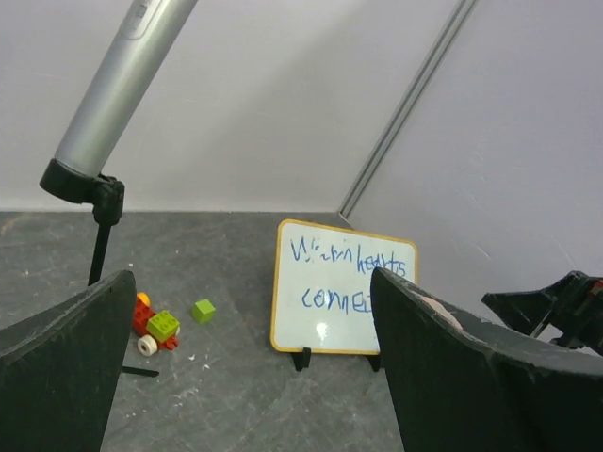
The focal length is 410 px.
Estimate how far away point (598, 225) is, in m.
0.710
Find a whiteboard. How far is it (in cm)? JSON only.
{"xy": [328, 259], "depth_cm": 69.6}
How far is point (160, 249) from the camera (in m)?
0.758
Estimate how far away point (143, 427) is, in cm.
48.7
